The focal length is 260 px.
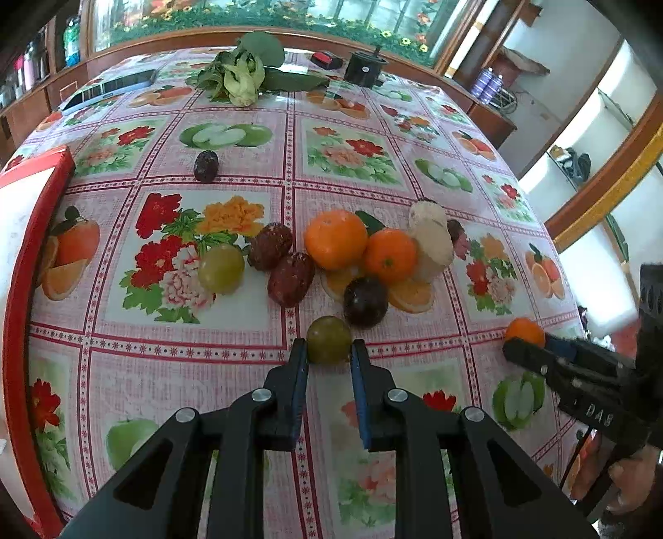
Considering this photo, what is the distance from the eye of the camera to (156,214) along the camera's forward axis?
139 millimetres

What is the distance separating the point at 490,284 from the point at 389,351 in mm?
128

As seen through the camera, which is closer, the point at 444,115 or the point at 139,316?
the point at 139,316

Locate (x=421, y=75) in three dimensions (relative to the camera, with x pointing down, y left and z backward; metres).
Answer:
(-1.024, -0.461, -0.908)

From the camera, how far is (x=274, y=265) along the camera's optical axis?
0.14 metres

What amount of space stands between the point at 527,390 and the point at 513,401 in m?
0.03

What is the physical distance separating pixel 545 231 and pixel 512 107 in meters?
1.43

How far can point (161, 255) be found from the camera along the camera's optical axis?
5.04 inches

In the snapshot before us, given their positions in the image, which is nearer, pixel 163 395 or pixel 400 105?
pixel 163 395

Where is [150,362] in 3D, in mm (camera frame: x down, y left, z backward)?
(41, 90, -101)

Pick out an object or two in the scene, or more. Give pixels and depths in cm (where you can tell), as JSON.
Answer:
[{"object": "dark round fruit", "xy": [365, 301], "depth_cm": 13.1}, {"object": "counter", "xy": [232, 344], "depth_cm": 11.9}, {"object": "small green fruit", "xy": [329, 340], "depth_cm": 11.2}, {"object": "red tray", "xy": [29, 234]}]

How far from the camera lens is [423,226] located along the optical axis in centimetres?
15.8

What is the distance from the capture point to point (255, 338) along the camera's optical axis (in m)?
0.12

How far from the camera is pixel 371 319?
13.3 cm

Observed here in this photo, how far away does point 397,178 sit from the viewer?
0.731ft

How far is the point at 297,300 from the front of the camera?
12.9 centimetres

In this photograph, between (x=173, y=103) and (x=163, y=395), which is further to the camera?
(x=173, y=103)

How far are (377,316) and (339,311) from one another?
22 mm
